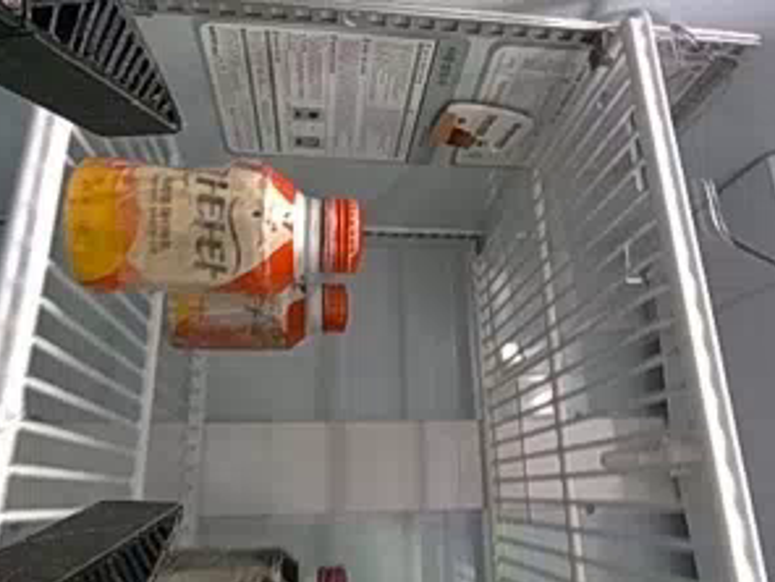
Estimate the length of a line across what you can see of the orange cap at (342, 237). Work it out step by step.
Real span ≈ 3.3 cm
Edges: (342, 200), (342, 271)
Span in the image = 271 - 200 = 71 px
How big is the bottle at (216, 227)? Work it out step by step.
Real span ≈ 12.6 cm
Edges: (66, 224), (359, 230)
Span in the image = √((359 - 66)² + (230 - 224)²) = 293 px
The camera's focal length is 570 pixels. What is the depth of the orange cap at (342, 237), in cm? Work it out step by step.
Depth = focal length × real span / span in the image = 570 × 3.3 / 71 = 26.5 cm
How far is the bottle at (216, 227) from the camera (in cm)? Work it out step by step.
Depth = focal length × real span / span in the image = 570 × 12.6 / 293 = 24.5 cm
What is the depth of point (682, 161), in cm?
47.4
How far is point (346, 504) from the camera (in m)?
0.522
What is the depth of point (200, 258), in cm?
24.9
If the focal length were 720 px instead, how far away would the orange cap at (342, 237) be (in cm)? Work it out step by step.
Depth = focal length × real span / span in the image = 720 × 3.3 / 71 = 33.5 cm
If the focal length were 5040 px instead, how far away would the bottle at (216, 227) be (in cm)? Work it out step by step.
Depth = focal length × real span / span in the image = 5040 × 12.6 / 293 = 216.7 cm
